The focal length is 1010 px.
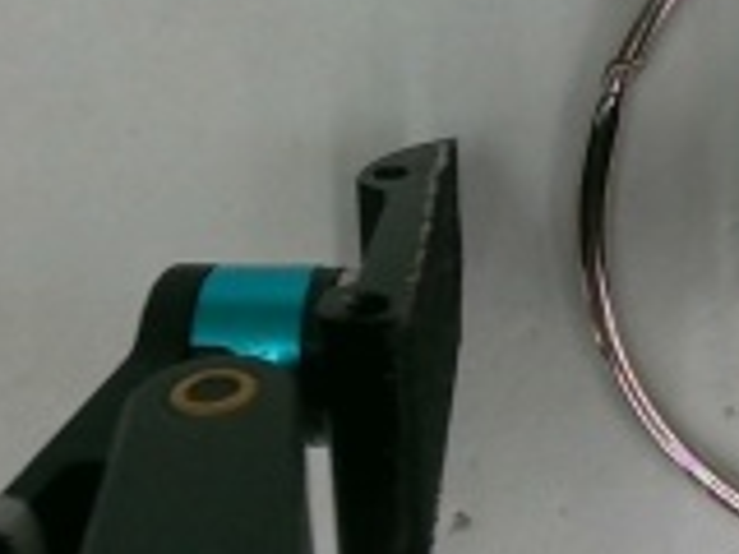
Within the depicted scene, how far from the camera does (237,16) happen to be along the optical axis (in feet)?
0.358

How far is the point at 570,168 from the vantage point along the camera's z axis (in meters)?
0.109

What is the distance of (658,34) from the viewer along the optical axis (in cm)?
10.2

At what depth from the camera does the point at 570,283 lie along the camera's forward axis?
0.114 metres

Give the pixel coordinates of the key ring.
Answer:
(644, 25)

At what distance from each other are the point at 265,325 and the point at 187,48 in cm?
4.7

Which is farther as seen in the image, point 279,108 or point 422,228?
point 279,108

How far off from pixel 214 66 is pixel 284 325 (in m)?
0.045

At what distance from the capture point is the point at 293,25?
0.109m

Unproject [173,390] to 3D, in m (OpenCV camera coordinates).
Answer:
(-0.012, 0.007, 0.069)

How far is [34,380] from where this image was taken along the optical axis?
0.411 ft

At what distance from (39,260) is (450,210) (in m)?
0.054

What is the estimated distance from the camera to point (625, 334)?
0.376ft

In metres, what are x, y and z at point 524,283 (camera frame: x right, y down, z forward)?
(0.018, 0.001, 0.114)

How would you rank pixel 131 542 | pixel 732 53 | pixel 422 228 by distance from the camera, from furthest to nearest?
pixel 732 53, pixel 422 228, pixel 131 542

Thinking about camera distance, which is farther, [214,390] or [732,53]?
[732,53]

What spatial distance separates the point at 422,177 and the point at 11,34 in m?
0.054

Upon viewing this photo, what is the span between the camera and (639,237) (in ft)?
0.364
